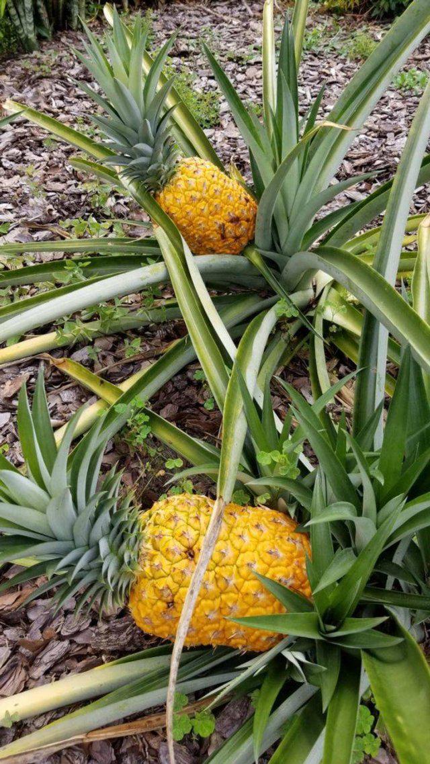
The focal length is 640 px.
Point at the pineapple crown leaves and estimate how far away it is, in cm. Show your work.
Location: (133, 103)
Edges: (115, 10), (152, 190)
Size in pixels = sqrt((152 - 115)^2 + (190 - 10)^2) = 184 px
Physical size: about 23.0 cm
Distance from the camera = focal length * physical size / size in pixels = 640 * 23.0 / 184 = 80.0 cm
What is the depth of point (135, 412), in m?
0.784
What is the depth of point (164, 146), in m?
0.830
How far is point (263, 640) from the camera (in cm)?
59.4
